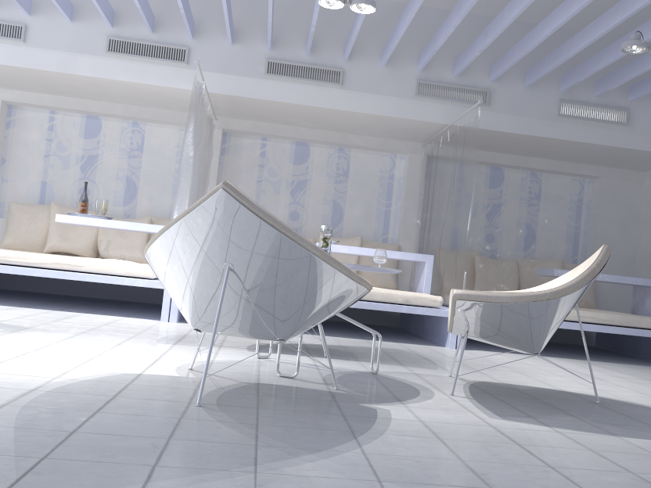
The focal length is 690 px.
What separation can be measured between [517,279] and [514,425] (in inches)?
198

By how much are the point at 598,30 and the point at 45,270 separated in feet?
14.6

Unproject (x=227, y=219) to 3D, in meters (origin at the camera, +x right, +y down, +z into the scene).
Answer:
(-0.33, -0.08, 2.37)

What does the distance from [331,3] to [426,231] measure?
286 cm

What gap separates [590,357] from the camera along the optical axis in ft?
19.6

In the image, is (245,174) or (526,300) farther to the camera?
(245,174)

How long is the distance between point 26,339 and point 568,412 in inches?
102

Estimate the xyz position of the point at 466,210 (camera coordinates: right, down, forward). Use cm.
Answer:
(113, -27, 552)

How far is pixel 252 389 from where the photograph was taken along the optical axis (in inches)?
107

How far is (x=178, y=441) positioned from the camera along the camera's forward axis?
182cm

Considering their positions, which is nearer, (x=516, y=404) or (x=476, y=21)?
(x=516, y=404)

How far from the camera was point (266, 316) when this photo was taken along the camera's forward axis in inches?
99.7

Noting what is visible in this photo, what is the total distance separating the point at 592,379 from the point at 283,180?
481cm

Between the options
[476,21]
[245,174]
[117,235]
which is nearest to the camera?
[476,21]

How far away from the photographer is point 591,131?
21.7 feet

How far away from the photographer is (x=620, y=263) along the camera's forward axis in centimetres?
764

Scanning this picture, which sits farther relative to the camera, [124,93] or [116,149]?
[116,149]

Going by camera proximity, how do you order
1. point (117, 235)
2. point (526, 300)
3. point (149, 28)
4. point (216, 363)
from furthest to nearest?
point (117, 235) > point (149, 28) > point (216, 363) > point (526, 300)

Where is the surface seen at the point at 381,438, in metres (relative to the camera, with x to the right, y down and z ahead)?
(0.17, 0.59, 2.08)

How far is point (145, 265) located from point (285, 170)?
2.52 m

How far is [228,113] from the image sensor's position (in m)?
7.08

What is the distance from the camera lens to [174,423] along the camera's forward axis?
2016 mm

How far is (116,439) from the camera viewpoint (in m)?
1.79
